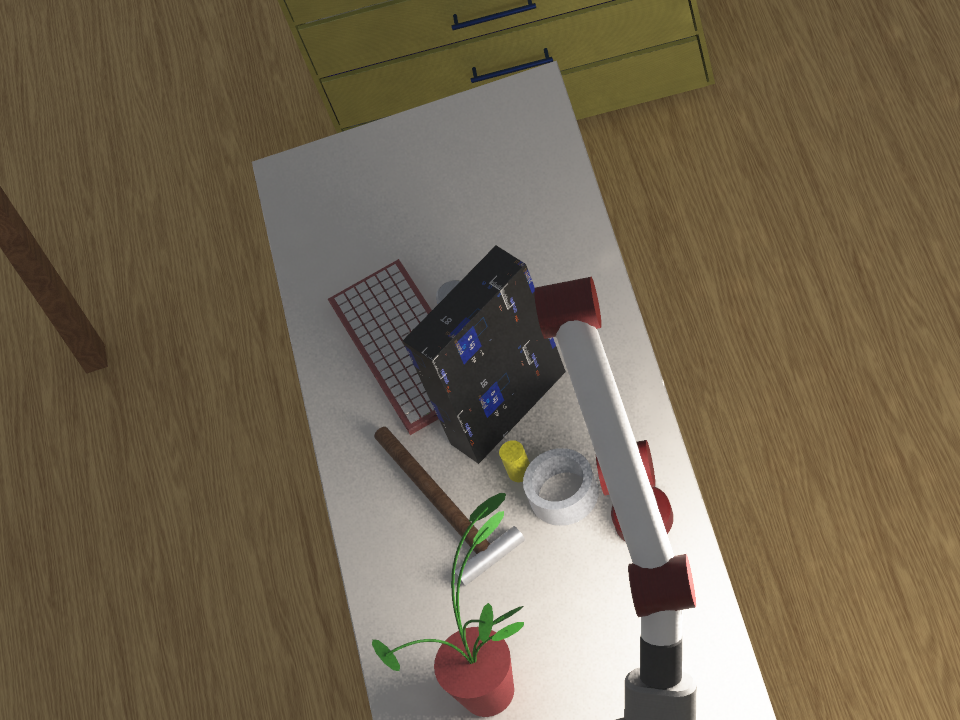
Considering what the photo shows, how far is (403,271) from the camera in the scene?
3.67 metres

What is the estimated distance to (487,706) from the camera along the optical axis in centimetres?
318.1

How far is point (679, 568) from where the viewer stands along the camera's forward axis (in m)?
2.79

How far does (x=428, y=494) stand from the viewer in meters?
3.42

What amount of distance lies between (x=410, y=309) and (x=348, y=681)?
89.8cm

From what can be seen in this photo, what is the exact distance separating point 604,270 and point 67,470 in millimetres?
1487

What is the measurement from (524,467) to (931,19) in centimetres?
180.9

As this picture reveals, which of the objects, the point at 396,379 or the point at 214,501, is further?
the point at 214,501

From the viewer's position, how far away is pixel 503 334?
3.33m

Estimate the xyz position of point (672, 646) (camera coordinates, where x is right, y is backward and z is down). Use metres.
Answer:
(0.235, -2.826, 0.349)

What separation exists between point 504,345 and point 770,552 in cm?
102.0

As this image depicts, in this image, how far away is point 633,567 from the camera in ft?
9.21

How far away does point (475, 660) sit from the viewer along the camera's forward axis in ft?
10.37

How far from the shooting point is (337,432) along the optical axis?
11.634ft

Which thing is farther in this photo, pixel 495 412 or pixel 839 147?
pixel 839 147

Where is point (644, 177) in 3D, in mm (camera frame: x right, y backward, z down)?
(333, -4690, -369)

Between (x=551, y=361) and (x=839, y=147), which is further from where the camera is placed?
(x=839, y=147)
